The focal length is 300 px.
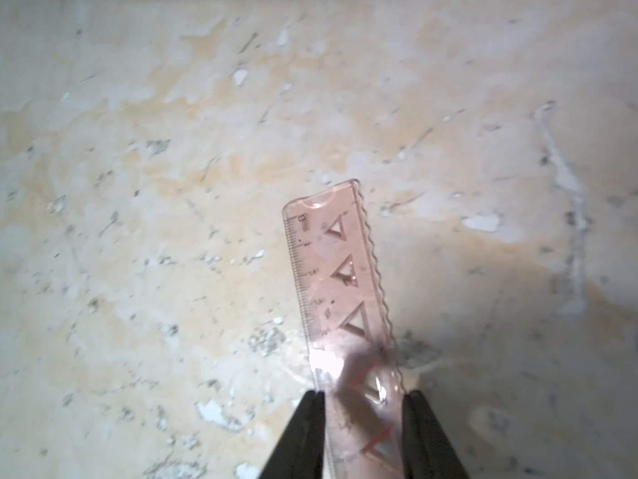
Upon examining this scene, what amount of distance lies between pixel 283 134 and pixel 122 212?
0.095 m

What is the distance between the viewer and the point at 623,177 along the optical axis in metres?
0.072

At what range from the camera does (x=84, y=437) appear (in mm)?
171

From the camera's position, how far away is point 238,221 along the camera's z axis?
13.0cm

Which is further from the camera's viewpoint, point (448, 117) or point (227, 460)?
point (227, 460)

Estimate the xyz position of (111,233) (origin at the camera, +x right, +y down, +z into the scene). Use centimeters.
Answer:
(-10.2, -0.3, 16.5)

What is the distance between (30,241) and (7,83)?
0.096 m

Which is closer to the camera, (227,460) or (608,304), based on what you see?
(608,304)

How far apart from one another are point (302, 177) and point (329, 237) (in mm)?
24

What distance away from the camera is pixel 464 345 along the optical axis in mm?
90

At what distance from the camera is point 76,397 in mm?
175

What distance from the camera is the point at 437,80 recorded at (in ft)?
0.309

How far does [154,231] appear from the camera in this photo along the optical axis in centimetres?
15.1

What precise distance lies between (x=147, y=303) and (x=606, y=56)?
0.191 metres

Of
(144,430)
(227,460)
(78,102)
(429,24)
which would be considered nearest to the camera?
(429,24)

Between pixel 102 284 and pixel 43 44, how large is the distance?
0.139 m

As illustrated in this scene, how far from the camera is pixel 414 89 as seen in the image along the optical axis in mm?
98

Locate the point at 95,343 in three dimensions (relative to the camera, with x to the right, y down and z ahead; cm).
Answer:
(-11.0, 4.9, 16.9)

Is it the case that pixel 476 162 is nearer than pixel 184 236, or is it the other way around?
pixel 476 162

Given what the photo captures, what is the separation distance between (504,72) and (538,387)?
88 mm

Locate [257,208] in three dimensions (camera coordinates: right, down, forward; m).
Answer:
(-0.023, -0.012, 0.126)

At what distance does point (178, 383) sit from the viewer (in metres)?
0.143

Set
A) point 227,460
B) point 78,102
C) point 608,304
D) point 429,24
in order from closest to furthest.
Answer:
point 608,304, point 429,24, point 227,460, point 78,102
